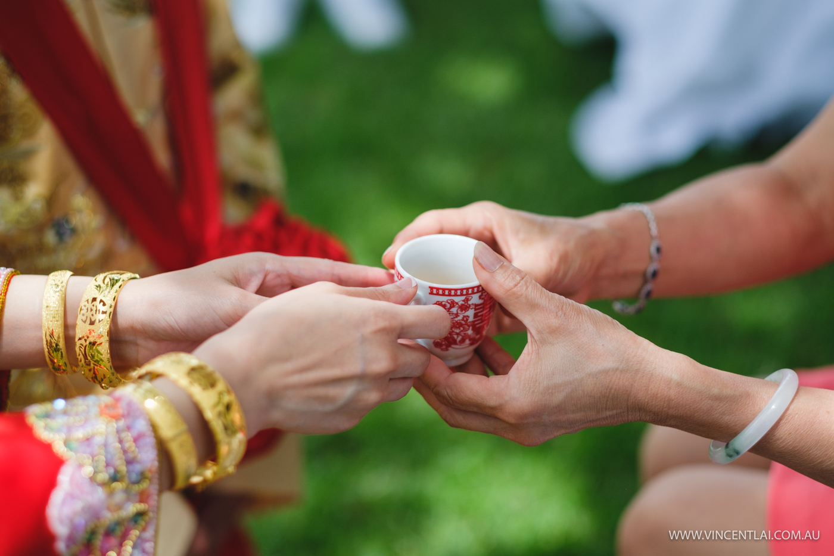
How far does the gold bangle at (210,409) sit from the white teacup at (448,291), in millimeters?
129 mm.
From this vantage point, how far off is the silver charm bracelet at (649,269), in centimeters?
51.2 cm.
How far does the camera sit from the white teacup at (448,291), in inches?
16.2 in.
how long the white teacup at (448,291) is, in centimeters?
6.8 cm.
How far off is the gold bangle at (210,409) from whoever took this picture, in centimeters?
34.6 cm.
